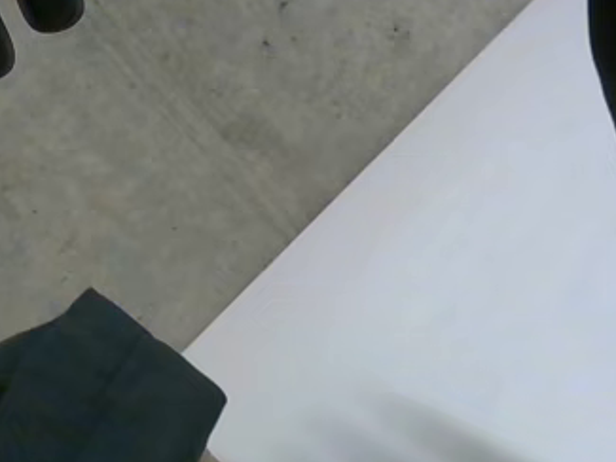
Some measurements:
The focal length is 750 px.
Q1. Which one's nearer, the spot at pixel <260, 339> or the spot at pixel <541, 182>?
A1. The spot at pixel <541, 182>

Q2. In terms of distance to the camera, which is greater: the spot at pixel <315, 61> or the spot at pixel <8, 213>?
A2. The spot at pixel <315, 61>

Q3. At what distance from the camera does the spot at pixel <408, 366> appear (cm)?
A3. Around 39 cm

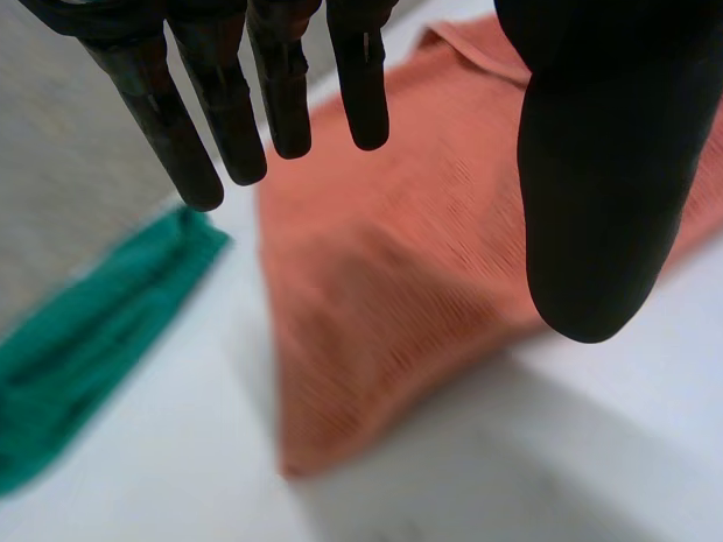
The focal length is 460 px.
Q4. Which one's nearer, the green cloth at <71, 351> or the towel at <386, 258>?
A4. The towel

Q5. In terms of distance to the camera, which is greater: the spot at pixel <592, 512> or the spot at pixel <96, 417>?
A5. The spot at pixel <96, 417>

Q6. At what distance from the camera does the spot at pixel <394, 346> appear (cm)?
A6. Around 19 cm

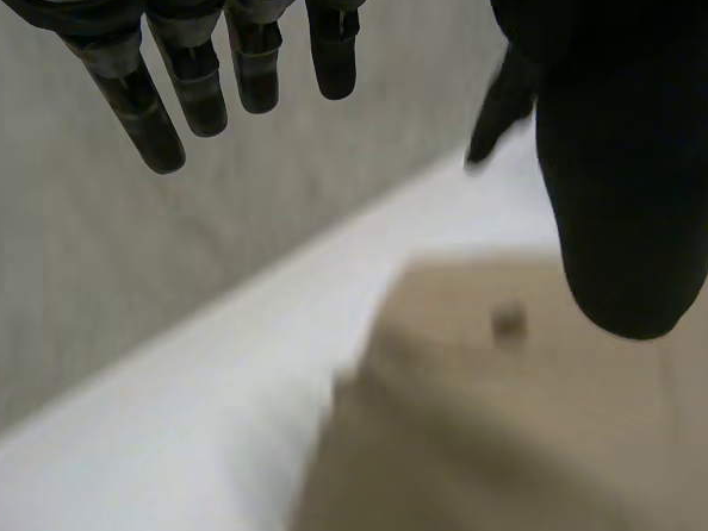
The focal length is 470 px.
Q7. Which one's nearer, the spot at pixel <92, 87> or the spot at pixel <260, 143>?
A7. The spot at pixel <92, 87>

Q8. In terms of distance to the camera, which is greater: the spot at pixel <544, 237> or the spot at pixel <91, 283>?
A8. The spot at pixel <91, 283>

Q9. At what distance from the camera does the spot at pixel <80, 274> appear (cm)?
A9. Around 57 cm

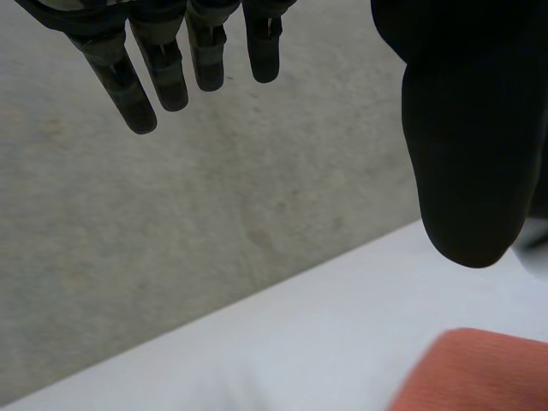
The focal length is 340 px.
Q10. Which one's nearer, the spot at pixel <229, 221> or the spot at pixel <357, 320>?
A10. The spot at pixel <357, 320>

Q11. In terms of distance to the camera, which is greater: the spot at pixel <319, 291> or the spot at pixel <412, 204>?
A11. The spot at pixel <412, 204>

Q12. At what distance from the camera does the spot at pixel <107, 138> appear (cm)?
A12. Around 59 cm

